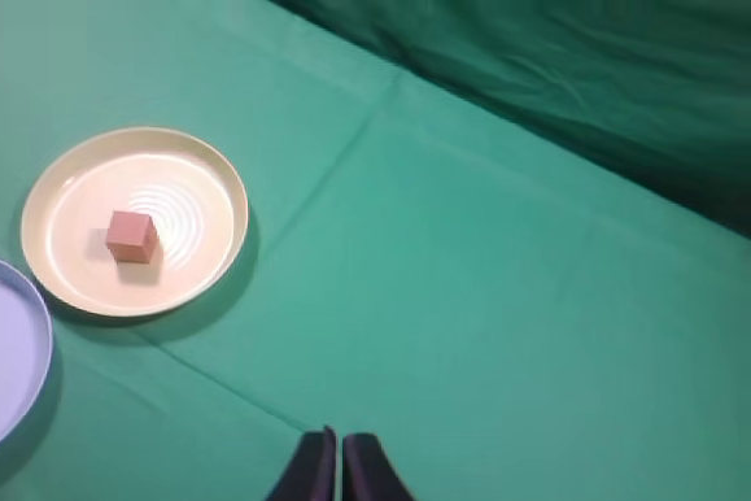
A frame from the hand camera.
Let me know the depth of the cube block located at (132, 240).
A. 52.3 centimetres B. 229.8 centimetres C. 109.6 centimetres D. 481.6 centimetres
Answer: A
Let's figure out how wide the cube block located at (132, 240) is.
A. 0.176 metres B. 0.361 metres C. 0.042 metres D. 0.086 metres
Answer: C
